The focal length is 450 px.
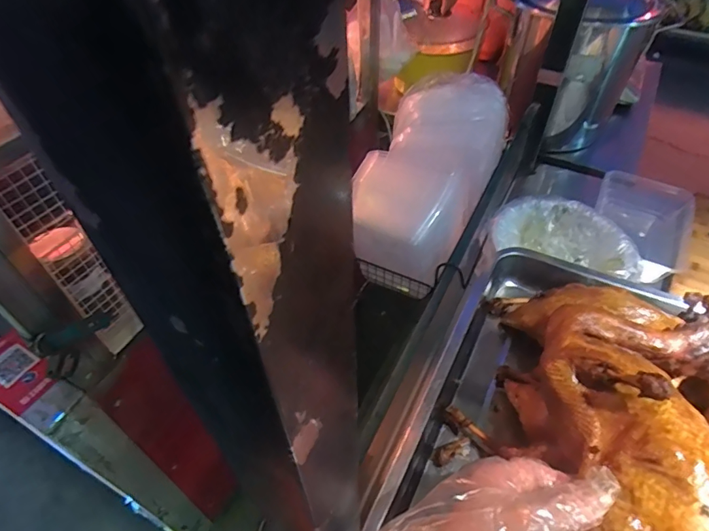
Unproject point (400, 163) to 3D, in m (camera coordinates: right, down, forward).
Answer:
(0.060, -0.133, 0.586)

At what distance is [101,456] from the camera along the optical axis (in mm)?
616

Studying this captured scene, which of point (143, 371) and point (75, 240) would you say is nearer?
point (75, 240)

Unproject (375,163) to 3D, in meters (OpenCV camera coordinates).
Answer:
(0.027, -0.134, 0.593)

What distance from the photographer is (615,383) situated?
323mm

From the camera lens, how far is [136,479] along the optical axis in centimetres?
70.5

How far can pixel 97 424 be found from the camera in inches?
23.16

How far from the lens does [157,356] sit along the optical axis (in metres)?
0.612

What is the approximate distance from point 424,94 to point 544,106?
0.269 metres

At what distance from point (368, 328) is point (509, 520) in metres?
0.854

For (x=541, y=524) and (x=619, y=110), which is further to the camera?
(x=619, y=110)

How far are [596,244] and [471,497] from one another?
1.586 ft

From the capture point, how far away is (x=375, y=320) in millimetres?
1107

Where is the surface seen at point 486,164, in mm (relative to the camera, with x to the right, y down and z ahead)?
(195, -149, 668)

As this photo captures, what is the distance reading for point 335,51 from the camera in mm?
72

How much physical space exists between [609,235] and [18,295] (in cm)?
71.4

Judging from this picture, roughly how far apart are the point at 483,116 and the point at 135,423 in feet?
2.217

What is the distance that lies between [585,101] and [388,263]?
1.997ft

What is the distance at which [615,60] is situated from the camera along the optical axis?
84.9cm

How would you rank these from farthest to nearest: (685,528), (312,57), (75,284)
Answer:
(75,284) → (685,528) → (312,57)

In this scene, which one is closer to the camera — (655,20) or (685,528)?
(685,528)

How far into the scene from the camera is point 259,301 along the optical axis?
7.6cm

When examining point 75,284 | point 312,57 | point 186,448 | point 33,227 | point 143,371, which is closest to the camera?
point 312,57
